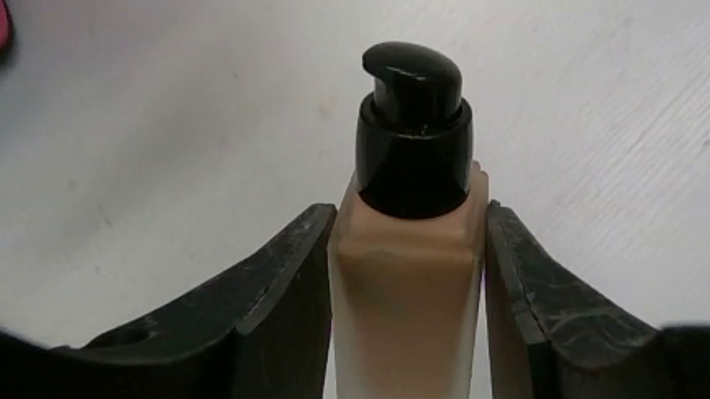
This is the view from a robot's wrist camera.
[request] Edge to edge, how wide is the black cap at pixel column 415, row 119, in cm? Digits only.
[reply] 2.2
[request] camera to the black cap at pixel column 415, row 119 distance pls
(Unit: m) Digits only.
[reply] 0.118
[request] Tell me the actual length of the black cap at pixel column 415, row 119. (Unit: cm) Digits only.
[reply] 3.4
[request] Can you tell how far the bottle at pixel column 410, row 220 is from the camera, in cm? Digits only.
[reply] 13.0
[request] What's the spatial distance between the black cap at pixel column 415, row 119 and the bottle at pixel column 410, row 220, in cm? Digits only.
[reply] 2.3
